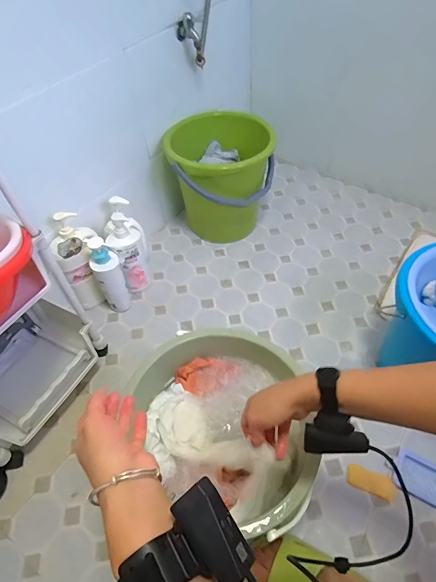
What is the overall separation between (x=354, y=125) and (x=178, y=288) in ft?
3.881

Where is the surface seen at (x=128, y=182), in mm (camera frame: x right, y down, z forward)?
(-321, -391, 1274)

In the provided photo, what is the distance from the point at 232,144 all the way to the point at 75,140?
50.5cm

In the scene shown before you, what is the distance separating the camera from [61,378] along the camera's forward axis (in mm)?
810

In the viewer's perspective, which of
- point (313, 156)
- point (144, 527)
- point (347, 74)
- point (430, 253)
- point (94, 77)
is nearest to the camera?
point (144, 527)

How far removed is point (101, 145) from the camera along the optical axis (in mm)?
1172

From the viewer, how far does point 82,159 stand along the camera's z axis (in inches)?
46.01

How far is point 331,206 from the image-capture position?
1.292m

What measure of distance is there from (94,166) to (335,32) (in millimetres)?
917

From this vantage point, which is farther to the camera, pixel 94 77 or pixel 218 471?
pixel 94 77

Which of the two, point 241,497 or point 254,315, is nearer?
point 241,497

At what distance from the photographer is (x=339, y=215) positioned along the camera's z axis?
4.163ft

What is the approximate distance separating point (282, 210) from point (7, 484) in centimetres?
112.8

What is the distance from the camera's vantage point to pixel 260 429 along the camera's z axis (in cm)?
46.1

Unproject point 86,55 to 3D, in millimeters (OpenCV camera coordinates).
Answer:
(-365, -654, 981)

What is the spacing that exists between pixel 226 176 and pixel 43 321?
2.082 feet

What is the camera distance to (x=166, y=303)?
3.470ft

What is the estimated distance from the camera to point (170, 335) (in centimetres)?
99.5

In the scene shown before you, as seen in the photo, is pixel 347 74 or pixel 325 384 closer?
pixel 325 384

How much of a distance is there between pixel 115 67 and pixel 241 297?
759 mm

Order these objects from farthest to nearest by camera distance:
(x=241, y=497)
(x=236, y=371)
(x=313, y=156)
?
(x=313, y=156) > (x=236, y=371) > (x=241, y=497)

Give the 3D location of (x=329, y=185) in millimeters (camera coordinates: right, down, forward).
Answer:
(428, -406, 1358)

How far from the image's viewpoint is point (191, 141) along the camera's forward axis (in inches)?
44.80
